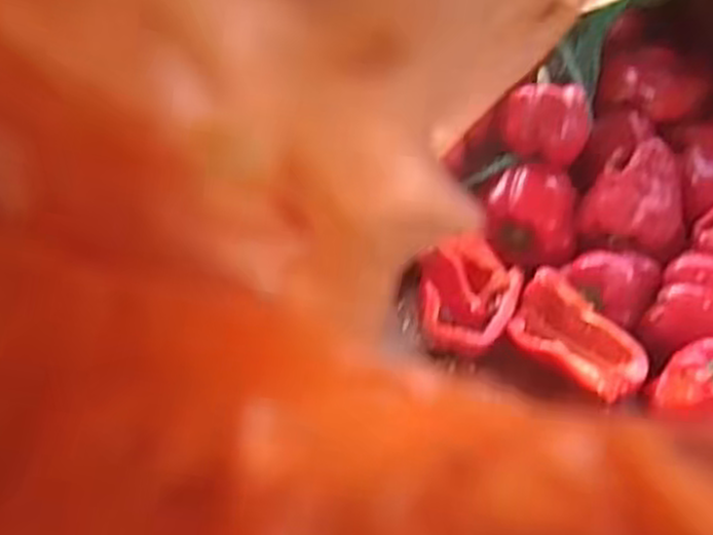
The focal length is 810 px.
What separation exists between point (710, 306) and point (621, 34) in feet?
1.253

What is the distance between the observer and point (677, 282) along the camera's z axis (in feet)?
2.331

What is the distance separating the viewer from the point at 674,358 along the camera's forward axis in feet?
2.191

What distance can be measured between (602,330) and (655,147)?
18.8 centimetres

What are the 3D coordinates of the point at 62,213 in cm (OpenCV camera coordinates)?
(-23.4, -4.3, 61.8)

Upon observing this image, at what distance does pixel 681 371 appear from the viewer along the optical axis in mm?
656

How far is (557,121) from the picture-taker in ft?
2.378

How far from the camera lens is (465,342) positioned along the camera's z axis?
671 millimetres

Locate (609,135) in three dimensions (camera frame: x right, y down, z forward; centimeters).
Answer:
(23.7, -12.5, 80.6)

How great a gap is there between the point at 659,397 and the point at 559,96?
10.36 inches

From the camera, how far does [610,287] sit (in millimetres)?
696

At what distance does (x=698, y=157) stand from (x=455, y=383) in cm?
33.7

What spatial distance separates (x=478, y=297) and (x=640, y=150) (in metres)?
0.209

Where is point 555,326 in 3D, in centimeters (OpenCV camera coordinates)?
(16.5, 5.0, 70.6)

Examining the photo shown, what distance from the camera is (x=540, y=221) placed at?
2.392 ft

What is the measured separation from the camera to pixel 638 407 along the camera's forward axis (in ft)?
2.173

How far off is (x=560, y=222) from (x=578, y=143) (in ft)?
0.228

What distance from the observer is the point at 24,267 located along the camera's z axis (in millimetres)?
587
